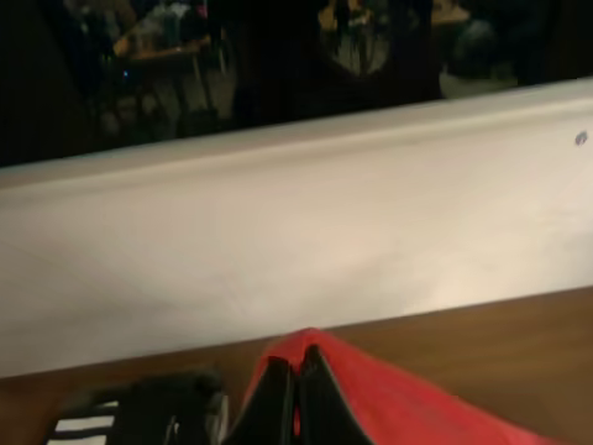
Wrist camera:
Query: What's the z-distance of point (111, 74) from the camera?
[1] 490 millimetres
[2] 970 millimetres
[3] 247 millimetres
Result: [1]
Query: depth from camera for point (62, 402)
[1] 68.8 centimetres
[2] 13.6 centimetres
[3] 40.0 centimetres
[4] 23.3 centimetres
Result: [1]
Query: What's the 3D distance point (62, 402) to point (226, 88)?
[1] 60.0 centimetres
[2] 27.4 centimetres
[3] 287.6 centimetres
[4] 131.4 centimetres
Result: [1]
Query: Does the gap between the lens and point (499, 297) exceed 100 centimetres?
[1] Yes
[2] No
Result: [2]
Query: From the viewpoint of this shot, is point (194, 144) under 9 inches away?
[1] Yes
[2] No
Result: [2]
